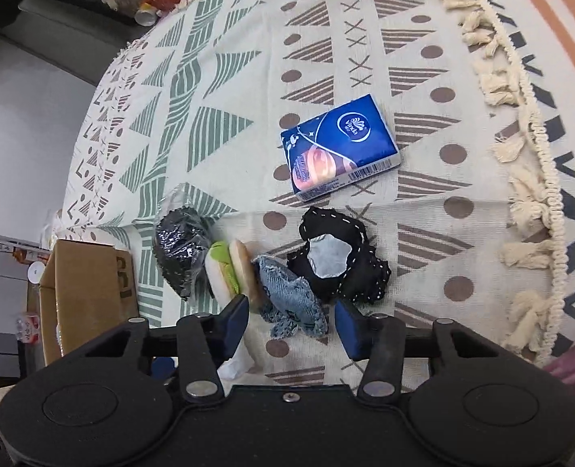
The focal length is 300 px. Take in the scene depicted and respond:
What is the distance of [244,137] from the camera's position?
9.86 inches

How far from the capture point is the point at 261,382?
20.8 cm

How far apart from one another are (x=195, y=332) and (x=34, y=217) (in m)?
1.557

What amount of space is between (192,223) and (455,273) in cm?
18.5

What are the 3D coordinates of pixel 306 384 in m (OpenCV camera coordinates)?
(0.013, 0.104, 0.190)

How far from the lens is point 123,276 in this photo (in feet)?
0.996

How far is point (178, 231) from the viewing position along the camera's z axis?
217 millimetres

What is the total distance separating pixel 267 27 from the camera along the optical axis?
263 millimetres

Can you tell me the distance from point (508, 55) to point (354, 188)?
0.159 metres

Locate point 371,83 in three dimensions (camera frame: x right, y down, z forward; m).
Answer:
(0.064, -0.115, 0.206)

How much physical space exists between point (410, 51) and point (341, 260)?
0.174m

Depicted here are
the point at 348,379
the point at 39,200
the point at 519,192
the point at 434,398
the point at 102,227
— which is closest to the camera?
the point at 434,398

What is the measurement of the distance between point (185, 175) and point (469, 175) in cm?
24.1

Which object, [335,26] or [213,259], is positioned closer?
[213,259]

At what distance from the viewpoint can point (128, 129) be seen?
1.306 ft

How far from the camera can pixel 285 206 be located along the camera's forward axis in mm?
214

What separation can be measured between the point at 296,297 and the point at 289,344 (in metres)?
0.056

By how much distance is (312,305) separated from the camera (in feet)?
0.532

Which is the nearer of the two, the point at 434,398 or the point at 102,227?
the point at 434,398

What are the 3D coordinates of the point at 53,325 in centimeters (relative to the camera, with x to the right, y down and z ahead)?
(-32.8, 13.1, 31.5)

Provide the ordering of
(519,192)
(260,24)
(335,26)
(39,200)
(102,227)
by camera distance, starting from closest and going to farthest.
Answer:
(519,192) → (335,26) → (260,24) → (102,227) → (39,200)

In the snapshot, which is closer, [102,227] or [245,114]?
[245,114]

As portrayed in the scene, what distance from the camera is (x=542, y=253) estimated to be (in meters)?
0.121
